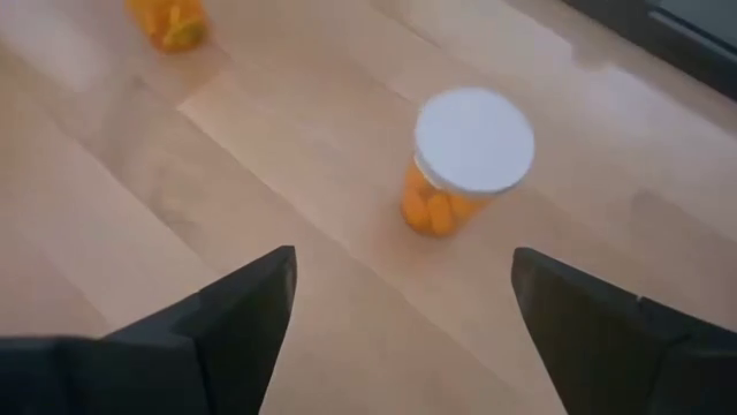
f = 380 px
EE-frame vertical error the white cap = up: 30 millimeters
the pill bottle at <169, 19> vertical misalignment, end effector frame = up: 82 millimeters
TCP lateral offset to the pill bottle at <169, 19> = left: 125 millimeters
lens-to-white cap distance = 143 millimeters
